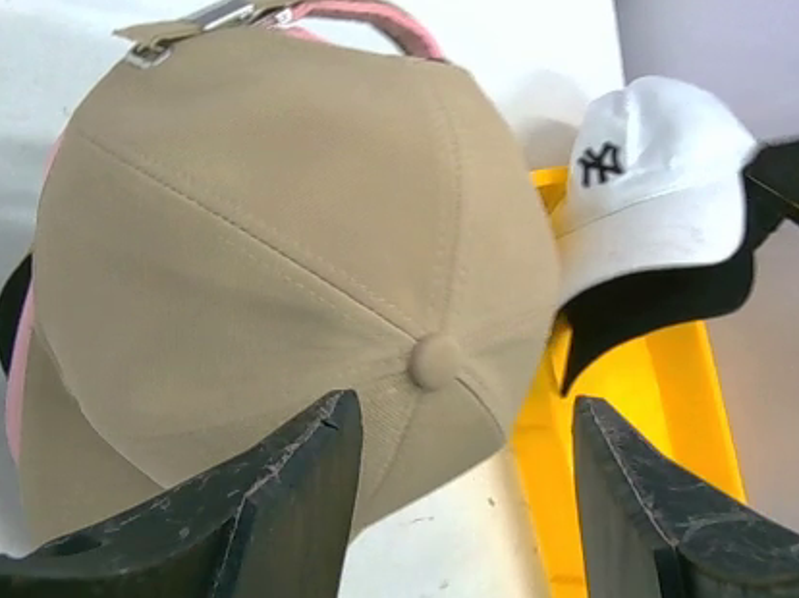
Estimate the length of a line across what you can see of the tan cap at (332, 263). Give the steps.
True span ≈ 17.0 cm
Opposite edges: (34, 269), (555, 260)
Span in pixels = sqrt((555 - 34)^2 + (269 - 260)^2) = 521 px
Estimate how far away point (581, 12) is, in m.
0.75
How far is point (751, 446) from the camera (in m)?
0.78
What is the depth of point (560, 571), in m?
0.59
